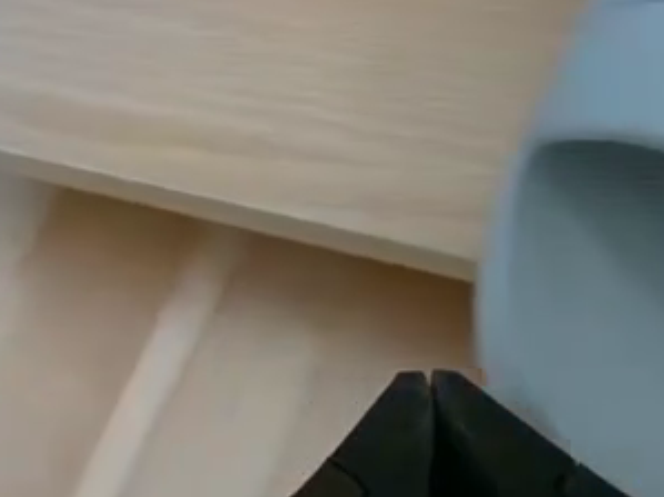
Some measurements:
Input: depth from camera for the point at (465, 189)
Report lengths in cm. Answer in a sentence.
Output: In camera coordinates, the point at (465, 189) has a depth of 16.6 cm.
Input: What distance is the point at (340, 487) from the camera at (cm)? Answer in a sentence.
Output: The estimated depth of the point at (340, 487) from the camera is 6.7 cm.
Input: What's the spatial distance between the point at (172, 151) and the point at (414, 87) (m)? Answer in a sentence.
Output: distance from the point at (172, 151) to the point at (414, 87) is roughly 0.062 m
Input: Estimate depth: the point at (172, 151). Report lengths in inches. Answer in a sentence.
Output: Relative to the camera, the point at (172, 151) sits at a depth of 7.0 in.
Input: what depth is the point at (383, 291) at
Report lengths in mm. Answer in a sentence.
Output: The point at (383, 291) lies at roughly 197 mm from the camera.
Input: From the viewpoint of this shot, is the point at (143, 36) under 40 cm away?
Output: yes
